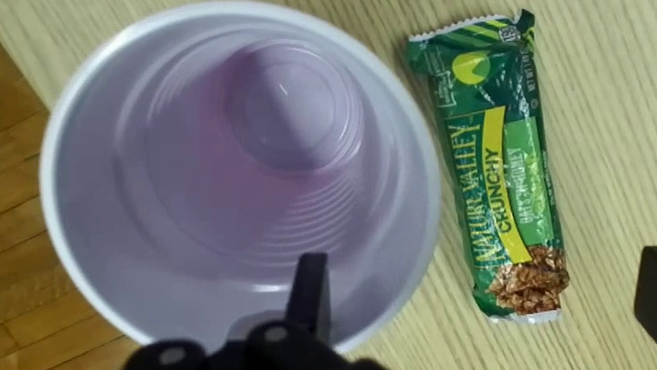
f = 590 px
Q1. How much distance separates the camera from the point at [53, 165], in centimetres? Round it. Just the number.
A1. 14

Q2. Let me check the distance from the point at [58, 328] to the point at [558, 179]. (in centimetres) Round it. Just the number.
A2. 108

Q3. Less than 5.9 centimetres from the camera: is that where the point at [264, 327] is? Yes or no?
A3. No.

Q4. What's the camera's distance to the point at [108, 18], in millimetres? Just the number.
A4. 247

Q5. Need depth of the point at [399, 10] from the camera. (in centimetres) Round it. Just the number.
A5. 24

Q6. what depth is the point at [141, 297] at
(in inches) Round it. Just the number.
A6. 6

